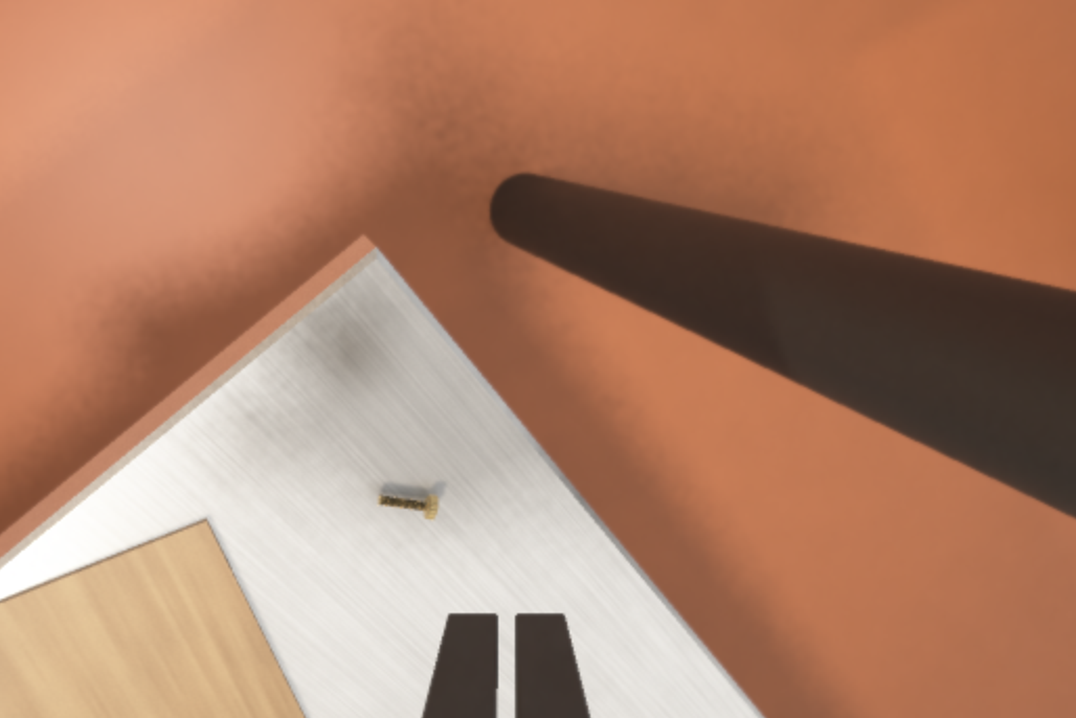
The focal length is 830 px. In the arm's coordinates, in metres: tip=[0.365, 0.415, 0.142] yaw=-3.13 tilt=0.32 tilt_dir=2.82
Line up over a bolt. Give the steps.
Bolt: pixel (413, 505)
Spot straight below the gripper: (408, 457)
Gap right in the picture ≈ 0.000 m
Gap up in the picture ≈ -0.013 m
Picture right, in the arm's axes = (cos(yaw), sin(yaw)) = (cos(-3.13), sin(-3.13)) = (-1.000, -0.012)
Picture up, in the arm's axes = (-sin(yaw), cos(yaw)) = (0.012, -1.000)
Move = gap right · picture right + gap up · picture up = 0.000 · (-1.000, -0.012) + (-0.013) · (0.012, -1.000) = (0.000, 0.013) m
Target = tip + move = (0.365, 0.415) + (0.000, 0.013) = (0.365, 0.428) m
Distance to move = √(0.000² + 0.013²) = 0.013 m
Lined up before moving (within 0.02 m)? 0.013 < 0.02, so yes
